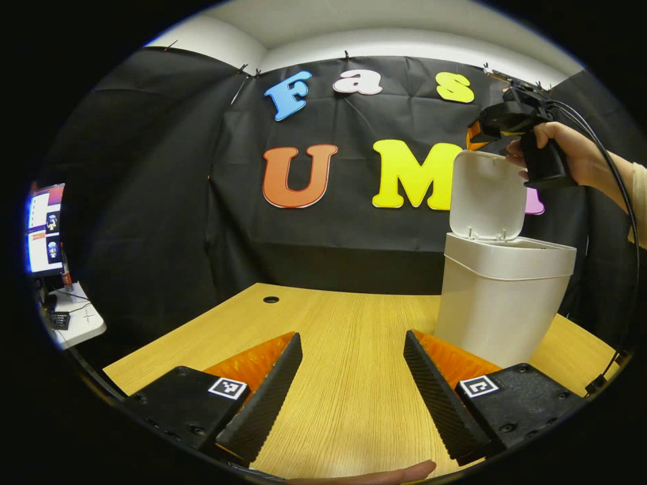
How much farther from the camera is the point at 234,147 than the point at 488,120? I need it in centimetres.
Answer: Approx. 66.8 cm
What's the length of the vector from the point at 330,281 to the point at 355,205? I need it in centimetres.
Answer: Approx. 34.8 cm
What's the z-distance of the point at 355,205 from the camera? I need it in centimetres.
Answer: Approx. 80.8 cm
